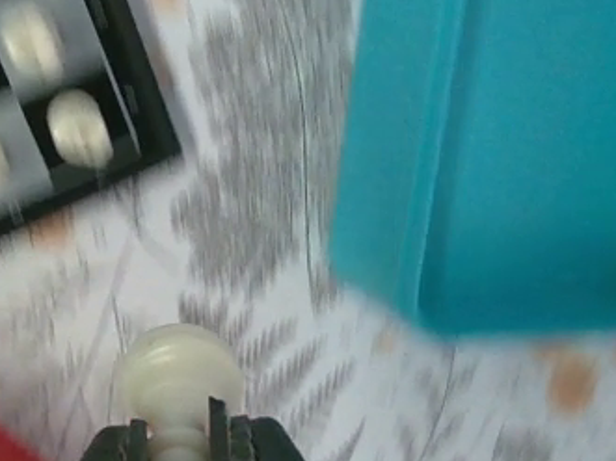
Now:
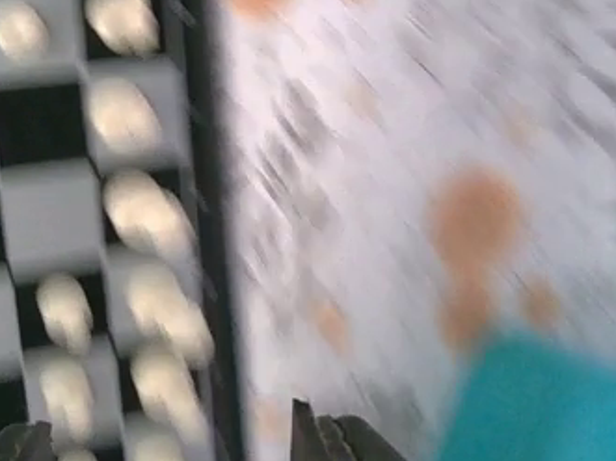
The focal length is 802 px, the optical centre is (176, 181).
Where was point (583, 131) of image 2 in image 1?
out of view
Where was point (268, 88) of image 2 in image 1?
out of view
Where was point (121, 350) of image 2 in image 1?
out of view
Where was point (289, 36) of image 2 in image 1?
out of view
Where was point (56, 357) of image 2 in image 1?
out of view
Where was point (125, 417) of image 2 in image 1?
out of view
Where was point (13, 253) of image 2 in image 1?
out of view
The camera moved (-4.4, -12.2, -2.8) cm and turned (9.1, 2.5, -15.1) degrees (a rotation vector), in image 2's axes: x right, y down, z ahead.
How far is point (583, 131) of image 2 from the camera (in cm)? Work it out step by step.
Same point in image 1: out of view, so can't triangulate
Estimated depth ≈ 35.1 cm
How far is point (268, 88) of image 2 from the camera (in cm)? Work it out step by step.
Same point in image 1: out of view, so can't triangulate
Estimated depth ≈ 30.2 cm
